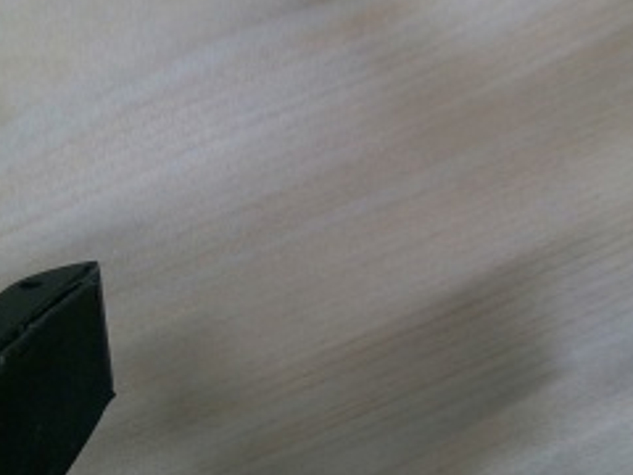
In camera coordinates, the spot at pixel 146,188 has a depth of 12.2 cm.
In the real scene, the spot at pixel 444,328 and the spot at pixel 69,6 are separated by 10.6 cm, point to point.
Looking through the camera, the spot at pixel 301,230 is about 12.1 cm away.
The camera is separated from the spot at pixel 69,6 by 12.7 cm.
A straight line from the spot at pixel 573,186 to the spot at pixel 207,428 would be 9.3 cm long.
